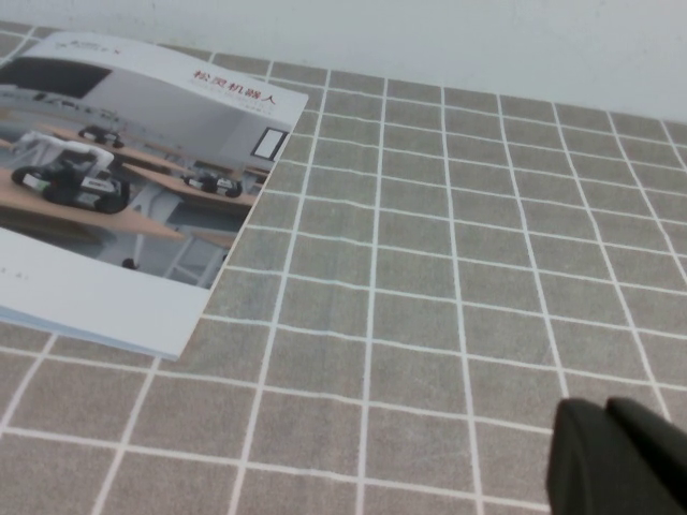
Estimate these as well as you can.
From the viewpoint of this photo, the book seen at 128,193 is 37.5 cm away.
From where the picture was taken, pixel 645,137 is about 54.3 cm away.
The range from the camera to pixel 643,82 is 55.5 cm.
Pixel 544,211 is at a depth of 43.8 cm.
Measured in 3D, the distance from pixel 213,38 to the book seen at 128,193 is 23.0 cm.
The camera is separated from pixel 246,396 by 28.7 cm.
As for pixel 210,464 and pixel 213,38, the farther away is pixel 213,38.
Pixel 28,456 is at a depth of 25.1 cm.
